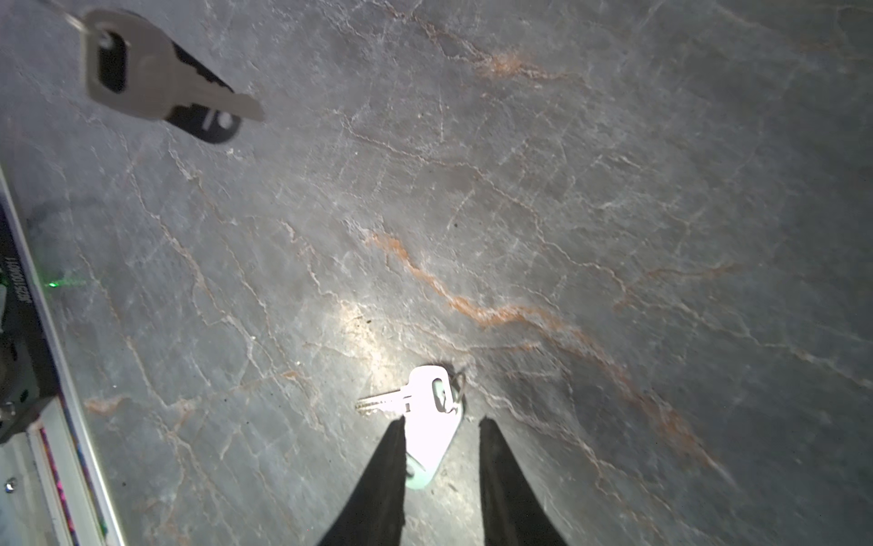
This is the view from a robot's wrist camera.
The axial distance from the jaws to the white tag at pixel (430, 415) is 0.04 m.
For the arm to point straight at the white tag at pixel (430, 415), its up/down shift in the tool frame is 0.04 m down.
